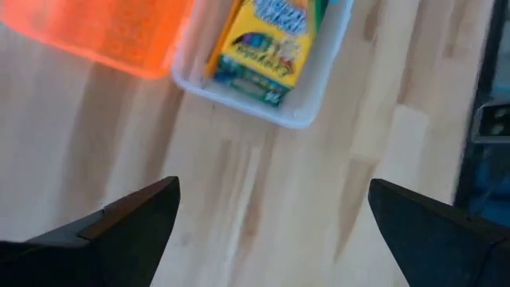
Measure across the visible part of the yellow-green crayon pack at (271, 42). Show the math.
Actual size ~ 7.5 cm
Opposite edges: (230, 24), (306, 58)
Apparent size = sqrt((306 - 230)**2 + (58 - 24)**2) = 83 px
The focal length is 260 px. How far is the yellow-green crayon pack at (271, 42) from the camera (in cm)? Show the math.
Distance = focal length * actual size / apparent size = 260 * 7.5 / 83 = 23.5 cm
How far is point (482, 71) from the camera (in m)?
0.305
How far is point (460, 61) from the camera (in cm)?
30.1
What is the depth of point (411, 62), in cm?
29.1
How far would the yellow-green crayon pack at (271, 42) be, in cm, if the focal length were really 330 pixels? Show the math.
Distance = focal length * actual size / apparent size = 330 * 7.5 / 83 = 29.8 cm
